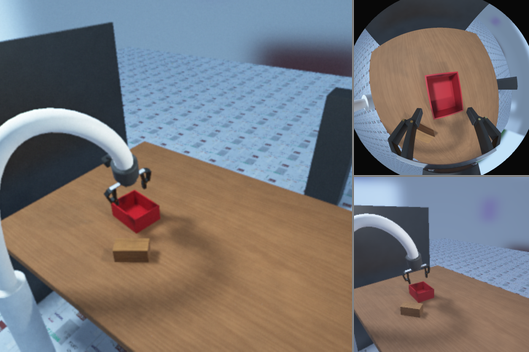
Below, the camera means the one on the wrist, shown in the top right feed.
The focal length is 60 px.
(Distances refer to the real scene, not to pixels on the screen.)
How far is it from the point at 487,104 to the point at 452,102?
0.27 meters

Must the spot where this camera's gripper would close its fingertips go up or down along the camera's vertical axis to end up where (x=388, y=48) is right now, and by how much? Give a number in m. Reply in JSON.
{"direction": "up", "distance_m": 0.250}

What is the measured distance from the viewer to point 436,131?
8.70 inches

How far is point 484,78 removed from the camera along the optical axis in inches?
11.56

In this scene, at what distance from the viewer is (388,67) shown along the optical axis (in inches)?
7.08

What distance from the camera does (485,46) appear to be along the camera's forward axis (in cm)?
124.1

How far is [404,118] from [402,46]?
322mm

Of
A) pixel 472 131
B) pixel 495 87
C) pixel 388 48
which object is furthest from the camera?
pixel 495 87

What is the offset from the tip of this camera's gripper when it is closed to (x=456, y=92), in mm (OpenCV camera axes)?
(46, -27, 106)

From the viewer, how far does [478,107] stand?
0.28m

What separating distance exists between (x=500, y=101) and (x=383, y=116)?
8.977 ft

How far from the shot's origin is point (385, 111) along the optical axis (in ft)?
0.56

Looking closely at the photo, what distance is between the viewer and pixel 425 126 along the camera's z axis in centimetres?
21.1

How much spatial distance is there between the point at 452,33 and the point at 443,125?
1.624 feet

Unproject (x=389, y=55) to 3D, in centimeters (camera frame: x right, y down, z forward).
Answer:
(-24.5, -14.9, 17.7)

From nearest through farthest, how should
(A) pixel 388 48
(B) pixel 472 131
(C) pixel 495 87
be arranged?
(A) pixel 388 48
(B) pixel 472 131
(C) pixel 495 87

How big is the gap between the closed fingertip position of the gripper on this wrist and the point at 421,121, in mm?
159

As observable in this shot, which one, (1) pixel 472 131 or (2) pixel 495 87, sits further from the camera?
(2) pixel 495 87

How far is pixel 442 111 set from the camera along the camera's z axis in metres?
0.21

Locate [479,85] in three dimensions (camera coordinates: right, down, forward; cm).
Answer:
(20.4, -0.8, 27.9)

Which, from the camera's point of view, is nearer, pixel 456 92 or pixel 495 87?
pixel 456 92

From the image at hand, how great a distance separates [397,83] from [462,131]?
39.7 centimetres

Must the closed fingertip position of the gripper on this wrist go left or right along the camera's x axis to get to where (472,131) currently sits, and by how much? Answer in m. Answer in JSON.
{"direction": "right", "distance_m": 0.183}

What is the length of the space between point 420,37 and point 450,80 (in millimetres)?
261

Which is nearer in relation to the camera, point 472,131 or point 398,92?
point 398,92

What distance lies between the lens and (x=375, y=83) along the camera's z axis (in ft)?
0.52

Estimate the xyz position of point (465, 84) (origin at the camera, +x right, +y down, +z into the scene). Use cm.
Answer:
(10.6, -1.5, 25.6)
